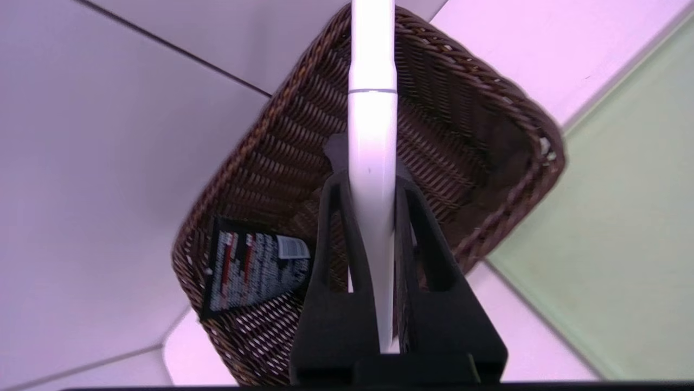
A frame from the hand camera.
I'm trying to tell which is farther from the camera, the point at [324, 161] or the white pen seen at [372, 135].
The point at [324, 161]
What's the z-distance of the point at [174, 92] from the camera (cm)?
22.8 centimeters
How far into the scene is the point at [340, 347], counting from the camera (cm)?
7.1 centimeters
Along the viewing direction, how far away is the point at [421, 130] (cm)?
32.4 centimeters
The point at [643, 300] to the white pen seen at [372, 135], how far (cm)?
25.3 centimeters
Report the depth value at the point at [643, 300]. Answer in cm.
24.2 centimeters
